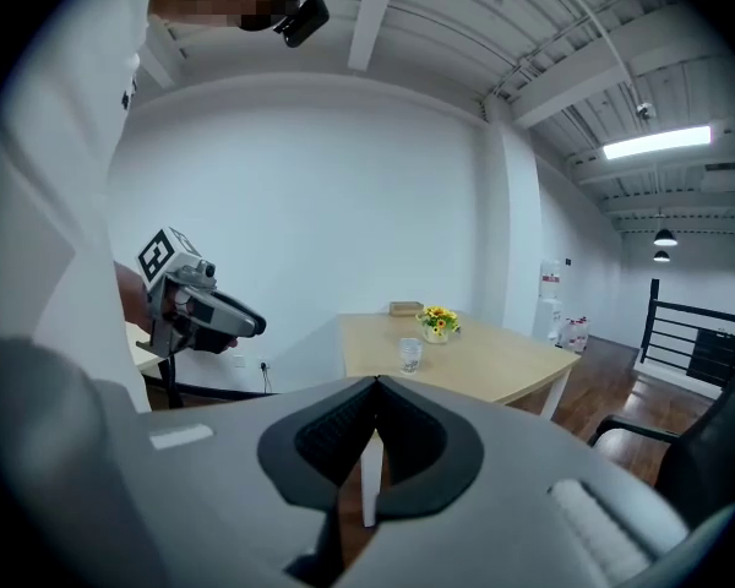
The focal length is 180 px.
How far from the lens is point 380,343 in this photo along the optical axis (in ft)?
2.66

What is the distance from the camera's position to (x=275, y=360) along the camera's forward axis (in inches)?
50.01

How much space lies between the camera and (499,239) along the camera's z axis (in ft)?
4.17

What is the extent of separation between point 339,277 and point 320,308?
25.3 cm

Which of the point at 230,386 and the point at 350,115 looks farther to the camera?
the point at 230,386

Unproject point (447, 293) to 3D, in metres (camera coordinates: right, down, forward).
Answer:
(0.644, -0.002, 1.410)

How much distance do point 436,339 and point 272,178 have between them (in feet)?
4.65

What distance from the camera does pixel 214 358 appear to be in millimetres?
1185

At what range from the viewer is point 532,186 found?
113.1 centimetres

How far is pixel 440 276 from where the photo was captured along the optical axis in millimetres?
1378

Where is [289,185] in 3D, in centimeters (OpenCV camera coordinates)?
(-53.6, -73.1, 109.9)

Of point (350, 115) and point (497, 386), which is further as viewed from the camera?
point (350, 115)

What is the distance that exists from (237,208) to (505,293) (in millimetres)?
2078

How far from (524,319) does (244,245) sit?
7.479 ft

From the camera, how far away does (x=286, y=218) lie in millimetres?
1135

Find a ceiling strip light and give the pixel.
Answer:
(658, 141)

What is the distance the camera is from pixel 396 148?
1161 mm

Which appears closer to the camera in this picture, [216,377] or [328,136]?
[328,136]
